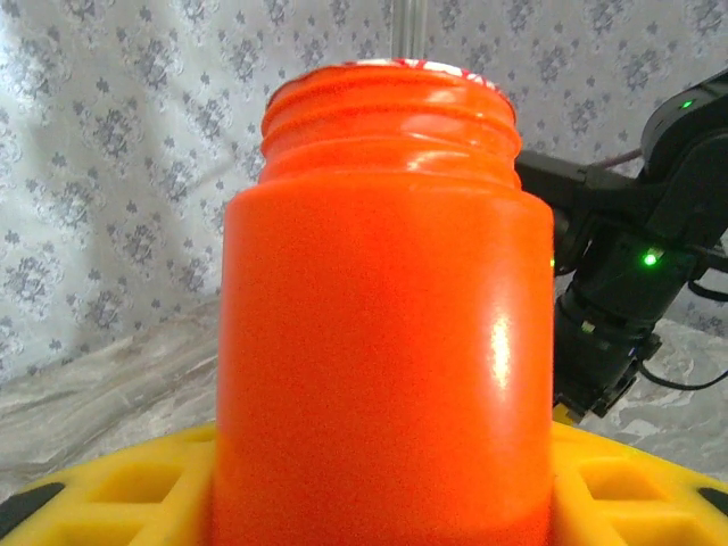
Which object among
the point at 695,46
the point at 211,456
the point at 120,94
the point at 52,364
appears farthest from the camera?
the point at 695,46

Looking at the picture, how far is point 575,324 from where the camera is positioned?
11.03 inches

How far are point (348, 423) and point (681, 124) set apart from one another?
237mm

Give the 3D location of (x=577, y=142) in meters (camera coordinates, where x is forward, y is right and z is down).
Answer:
(0.646, 0.302, -0.191)

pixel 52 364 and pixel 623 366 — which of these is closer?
pixel 623 366

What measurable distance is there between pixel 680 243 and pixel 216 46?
52.2 cm

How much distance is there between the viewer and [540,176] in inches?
10.28

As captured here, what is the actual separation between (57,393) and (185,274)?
200mm

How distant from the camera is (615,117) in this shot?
60.3 centimetres

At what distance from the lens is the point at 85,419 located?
1.368 feet

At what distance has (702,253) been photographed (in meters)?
0.237

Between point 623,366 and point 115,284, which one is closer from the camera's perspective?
point 623,366

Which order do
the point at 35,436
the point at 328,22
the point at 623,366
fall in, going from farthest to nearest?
1. the point at 328,22
2. the point at 35,436
3. the point at 623,366

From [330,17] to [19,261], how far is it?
1.651 feet

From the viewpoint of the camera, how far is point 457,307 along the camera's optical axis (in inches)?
2.06

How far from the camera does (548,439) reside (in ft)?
0.207

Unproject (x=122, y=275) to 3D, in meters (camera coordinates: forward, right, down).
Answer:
(0.525, -0.293, 0.003)

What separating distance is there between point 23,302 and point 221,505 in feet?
1.702

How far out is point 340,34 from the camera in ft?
2.180

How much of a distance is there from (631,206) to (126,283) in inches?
20.67

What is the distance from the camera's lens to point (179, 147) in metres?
0.531

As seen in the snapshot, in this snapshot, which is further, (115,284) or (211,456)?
(115,284)

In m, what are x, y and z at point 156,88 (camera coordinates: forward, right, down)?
(0.491, -0.236, -0.206)
